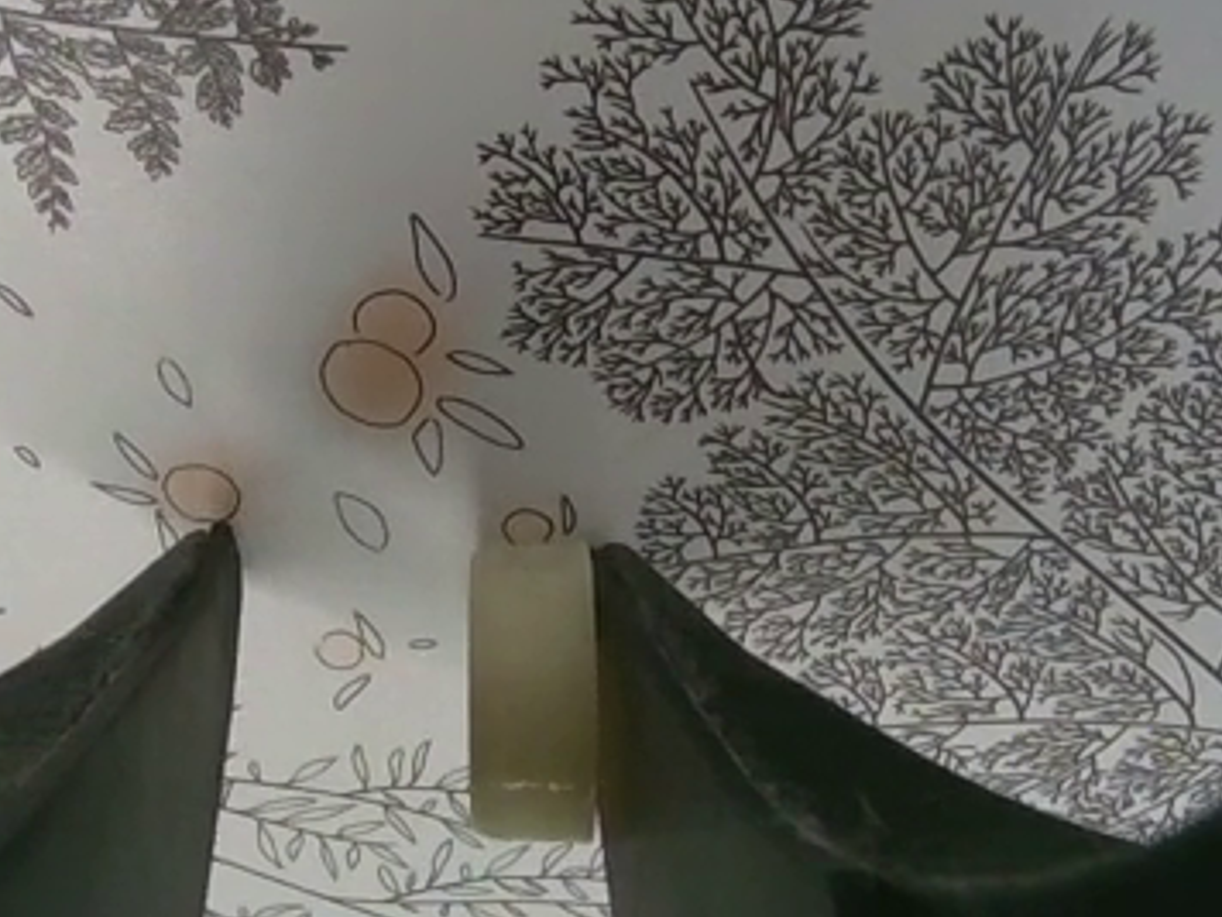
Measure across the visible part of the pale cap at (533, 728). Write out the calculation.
True size ≈ 3.1 cm
Opposite edges: (533, 544), (533, 839)
Apparent size = 839 − 544 = 295 px
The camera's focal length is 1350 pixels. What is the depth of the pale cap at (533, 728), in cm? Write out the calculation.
Depth = focal length × true size ÷ apparent size = 1350 × 3.1 ÷ 295 = 14.2 cm
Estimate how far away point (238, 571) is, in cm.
15.1
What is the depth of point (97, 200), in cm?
13.0
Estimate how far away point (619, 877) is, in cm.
12.3
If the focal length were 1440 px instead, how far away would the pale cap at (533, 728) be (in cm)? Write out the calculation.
Depth = focal length × true size ÷ apparent size = 1440 × 3.1 ÷ 295 = 15.1 cm
